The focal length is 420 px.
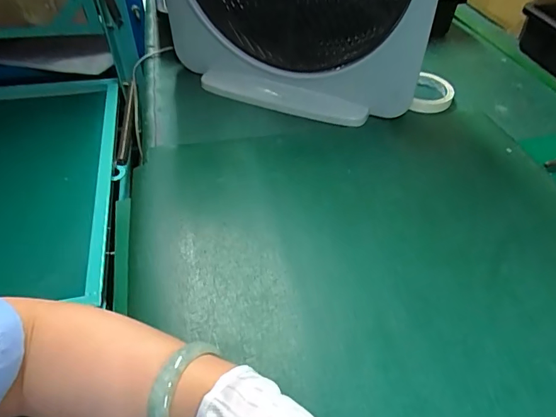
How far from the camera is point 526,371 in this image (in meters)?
0.338

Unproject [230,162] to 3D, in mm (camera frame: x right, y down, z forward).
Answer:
(-57, -56, 511)

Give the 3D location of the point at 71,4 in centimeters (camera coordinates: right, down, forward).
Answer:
(-32.8, -32.6, 69.4)

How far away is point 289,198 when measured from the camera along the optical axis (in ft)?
1.598

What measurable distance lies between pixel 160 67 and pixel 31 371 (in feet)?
1.579

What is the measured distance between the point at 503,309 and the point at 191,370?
29.1cm

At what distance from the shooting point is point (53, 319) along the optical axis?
314mm

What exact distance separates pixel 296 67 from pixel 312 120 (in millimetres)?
78

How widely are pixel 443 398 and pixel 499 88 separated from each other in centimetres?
53.2

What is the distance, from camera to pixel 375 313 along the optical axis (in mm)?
386

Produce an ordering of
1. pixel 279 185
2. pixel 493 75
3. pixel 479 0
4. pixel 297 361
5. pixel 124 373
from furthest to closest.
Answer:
pixel 479 0 > pixel 493 75 > pixel 279 185 > pixel 297 361 > pixel 124 373

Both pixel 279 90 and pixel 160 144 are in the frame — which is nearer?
pixel 160 144

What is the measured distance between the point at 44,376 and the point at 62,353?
0.020 meters

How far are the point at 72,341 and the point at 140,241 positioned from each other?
0.145 meters

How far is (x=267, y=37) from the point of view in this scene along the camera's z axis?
0.679 metres

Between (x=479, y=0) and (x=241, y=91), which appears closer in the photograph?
(x=241, y=91)

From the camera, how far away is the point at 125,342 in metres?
0.292

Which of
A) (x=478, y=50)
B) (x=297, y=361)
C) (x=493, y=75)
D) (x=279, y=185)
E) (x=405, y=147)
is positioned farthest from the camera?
(x=478, y=50)

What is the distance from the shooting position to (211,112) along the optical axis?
0.581 metres

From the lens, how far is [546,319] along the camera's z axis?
0.374 m

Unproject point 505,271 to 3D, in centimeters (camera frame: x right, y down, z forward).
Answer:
(23.5, 6.6, 41.9)

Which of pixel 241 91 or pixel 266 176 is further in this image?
pixel 241 91

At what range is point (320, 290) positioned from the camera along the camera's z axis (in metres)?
0.400
